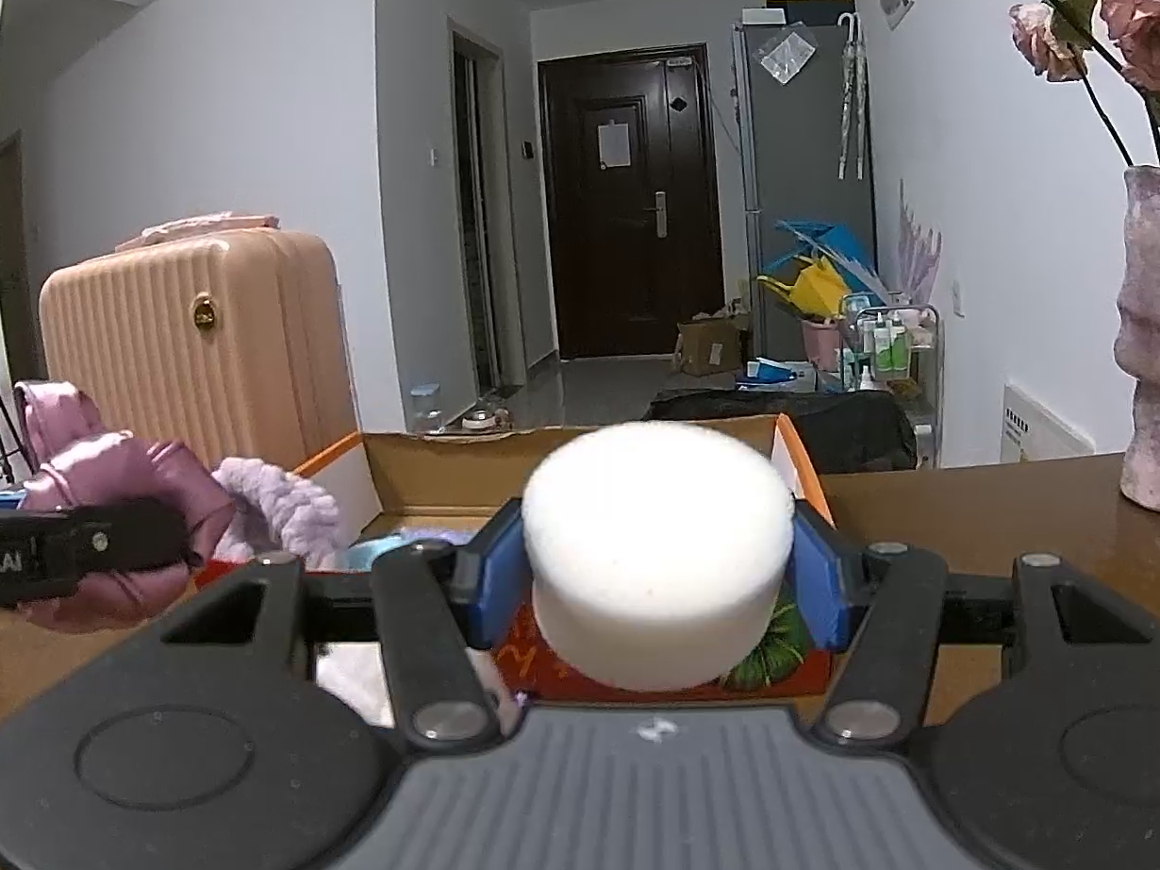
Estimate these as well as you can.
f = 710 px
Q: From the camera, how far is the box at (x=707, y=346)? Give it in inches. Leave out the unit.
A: 163.5
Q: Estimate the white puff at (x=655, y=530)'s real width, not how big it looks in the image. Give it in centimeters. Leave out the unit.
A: 4.5
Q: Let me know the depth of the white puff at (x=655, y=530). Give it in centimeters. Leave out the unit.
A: 11.7
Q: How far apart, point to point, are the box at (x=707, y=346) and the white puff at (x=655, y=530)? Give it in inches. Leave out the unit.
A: 159.3
